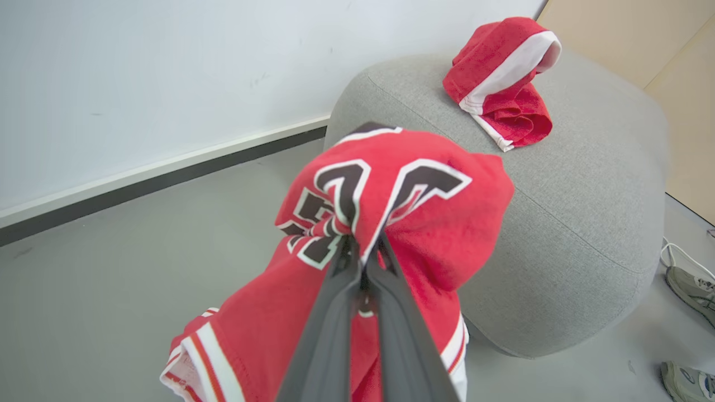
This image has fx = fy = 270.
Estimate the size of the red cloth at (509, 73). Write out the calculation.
True span ≈ 15.5 cm
Endpoints: (472, 35), (547, 111)
Span in the image = √((547 - 472)² + (111 - 35)²) = 107 px
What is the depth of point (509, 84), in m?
0.353
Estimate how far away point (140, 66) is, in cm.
42.0
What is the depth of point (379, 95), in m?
0.444
